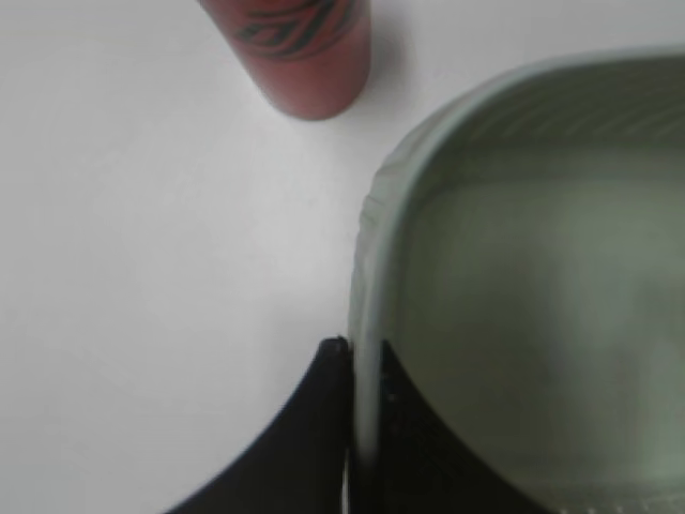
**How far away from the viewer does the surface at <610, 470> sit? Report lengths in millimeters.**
From the lens, the surface at <610, 470> is about 185 mm away.

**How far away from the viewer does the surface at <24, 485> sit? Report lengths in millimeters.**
From the lens, the surface at <24, 485> is about 254 mm away.

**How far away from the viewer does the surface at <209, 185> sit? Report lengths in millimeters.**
From the lens, the surface at <209, 185> is about 252 mm away.

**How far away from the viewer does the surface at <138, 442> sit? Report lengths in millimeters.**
From the lens, the surface at <138, 442> is about 251 mm away.

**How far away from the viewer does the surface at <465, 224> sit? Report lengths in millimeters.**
From the lens, the surface at <465, 224> is about 176 mm away.

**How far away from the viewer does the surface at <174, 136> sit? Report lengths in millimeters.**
From the lens, the surface at <174, 136> is about 253 mm away.

